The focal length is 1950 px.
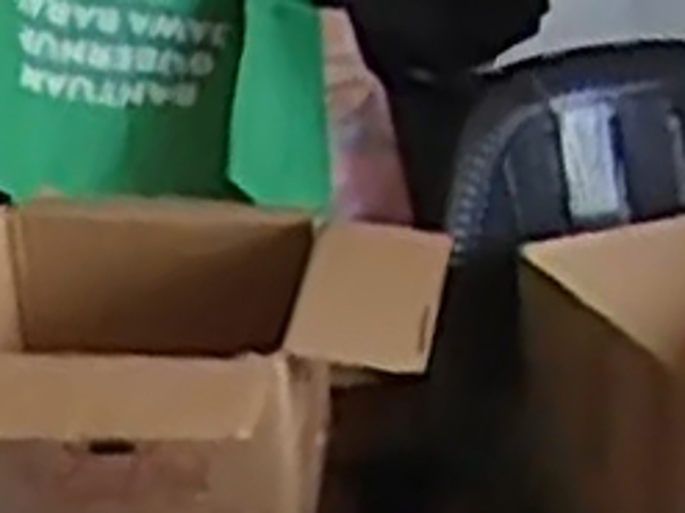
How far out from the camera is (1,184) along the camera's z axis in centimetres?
174.7

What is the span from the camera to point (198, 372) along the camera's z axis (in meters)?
1.432

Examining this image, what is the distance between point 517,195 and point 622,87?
155 millimetres

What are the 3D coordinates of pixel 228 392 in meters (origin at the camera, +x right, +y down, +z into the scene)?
(-0.083, 0.100, 1.442)

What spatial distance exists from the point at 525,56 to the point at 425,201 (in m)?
0.187

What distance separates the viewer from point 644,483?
5.055 feet

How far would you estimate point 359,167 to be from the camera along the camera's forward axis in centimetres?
191.8

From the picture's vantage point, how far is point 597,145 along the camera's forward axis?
1.980 meters

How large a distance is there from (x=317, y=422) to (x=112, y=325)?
18.7cm

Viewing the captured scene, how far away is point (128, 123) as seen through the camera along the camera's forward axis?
1838 millimetres

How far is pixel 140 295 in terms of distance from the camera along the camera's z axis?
1634 mm

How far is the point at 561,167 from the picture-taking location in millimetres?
1980

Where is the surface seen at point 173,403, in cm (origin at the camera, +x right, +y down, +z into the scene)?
(-11.9, 10.4, 140.0)

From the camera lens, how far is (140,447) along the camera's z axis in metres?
1.426

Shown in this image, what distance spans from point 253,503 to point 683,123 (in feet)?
2.379

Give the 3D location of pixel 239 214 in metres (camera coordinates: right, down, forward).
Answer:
(-0.086, -0.035, 1.667)
